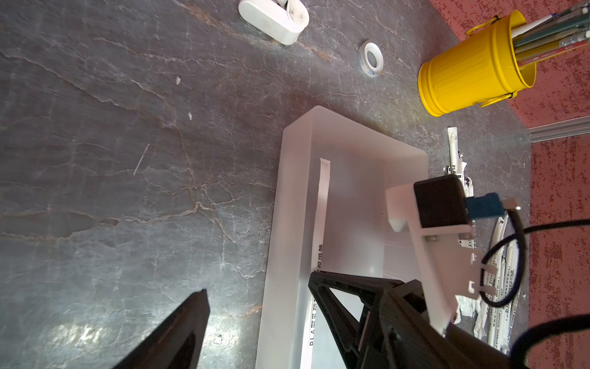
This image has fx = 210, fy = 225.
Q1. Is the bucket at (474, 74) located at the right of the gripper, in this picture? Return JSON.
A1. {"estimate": true}

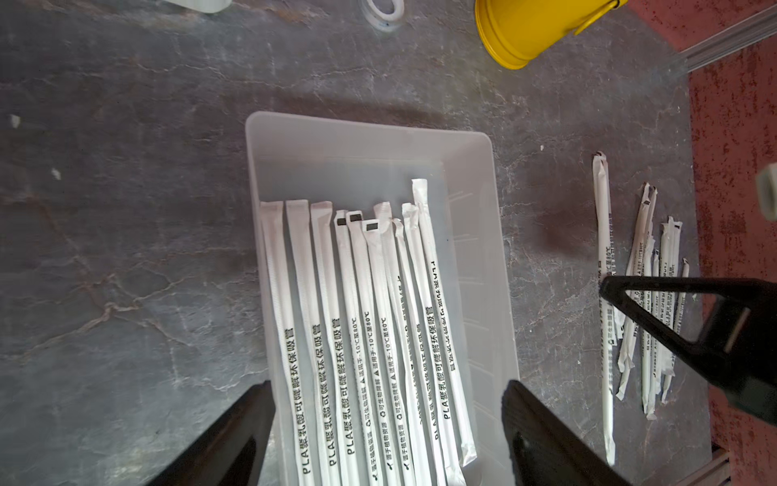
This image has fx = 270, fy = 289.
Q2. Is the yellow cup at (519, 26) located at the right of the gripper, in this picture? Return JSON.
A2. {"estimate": true}

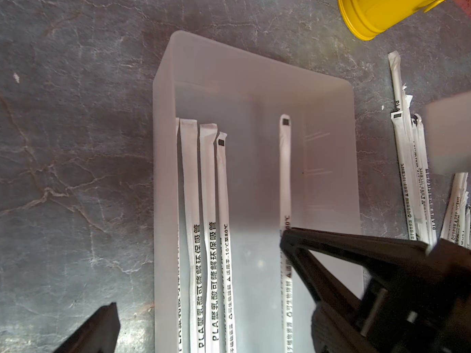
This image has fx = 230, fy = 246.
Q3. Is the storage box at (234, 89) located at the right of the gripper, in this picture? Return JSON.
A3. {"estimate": true}

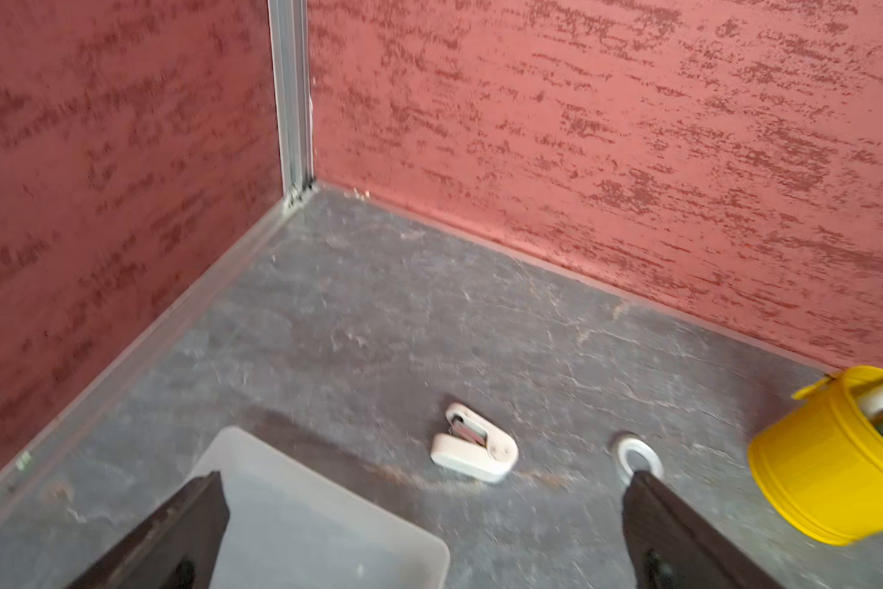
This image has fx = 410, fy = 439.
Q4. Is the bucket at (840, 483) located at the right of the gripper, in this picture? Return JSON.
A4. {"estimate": true}

